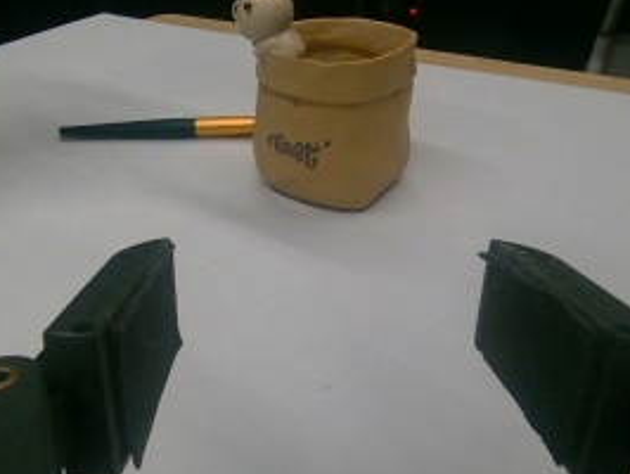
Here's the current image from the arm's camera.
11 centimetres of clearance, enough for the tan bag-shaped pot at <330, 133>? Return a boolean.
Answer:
true
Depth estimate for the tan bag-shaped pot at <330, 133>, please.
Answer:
~240 millimetres
